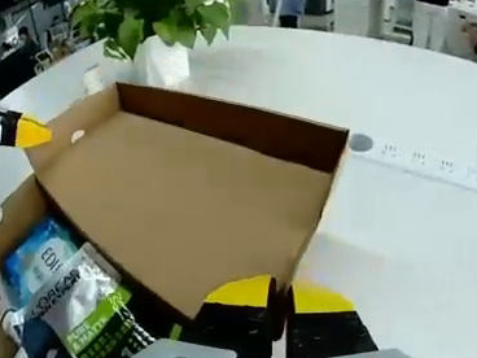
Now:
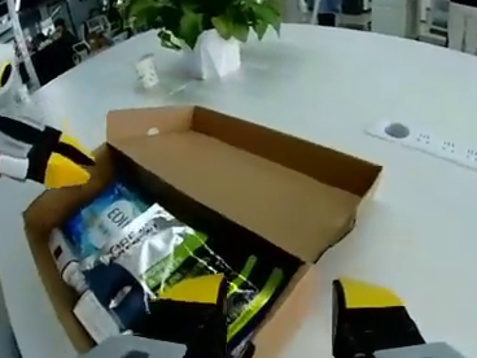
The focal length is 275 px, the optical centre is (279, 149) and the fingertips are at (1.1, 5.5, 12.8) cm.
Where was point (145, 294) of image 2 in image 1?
out of view
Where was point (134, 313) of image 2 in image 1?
out of view
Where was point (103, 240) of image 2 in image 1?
[36, 286]
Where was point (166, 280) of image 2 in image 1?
[90, 345]
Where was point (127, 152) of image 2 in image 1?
[49, 186]
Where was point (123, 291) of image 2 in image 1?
[51, 353]
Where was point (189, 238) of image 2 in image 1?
[113, 293]
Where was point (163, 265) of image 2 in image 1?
[87, 326]
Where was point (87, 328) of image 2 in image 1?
out of view
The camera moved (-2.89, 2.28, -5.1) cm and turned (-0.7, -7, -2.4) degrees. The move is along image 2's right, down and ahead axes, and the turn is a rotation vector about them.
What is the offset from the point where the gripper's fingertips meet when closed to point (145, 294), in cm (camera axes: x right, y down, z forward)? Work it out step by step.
In image 1: out of view, so can't triangulate
Depth ≈ 16.9 cm
Right of the camera ≈ -10.1 cm
Down from the camera ≈ 11.0 cm
Offset = (right, down, depth) - fingertips = (-10.1, 11.0, 16.9) - (1.1, 5.5, 12.8) = (-11.2, 5.5, 4.1) cm
Is that point where the fingertips would close? no
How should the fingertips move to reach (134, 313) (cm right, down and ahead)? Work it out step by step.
In image 1: out of view, so can't triangulate
Depth ≈ 15.5 cm
Right of the camera ≈ -10.6 cm
Down from the camera ≈ 12.0 cm
Offset = (right, down, depth) - fingertips = (-10.6, 12.0, 15.5) - (1.1, 5.5, 12.8) = (-11.7, 6.5, 2.7) cm
Is that point where the fingertips would close? no
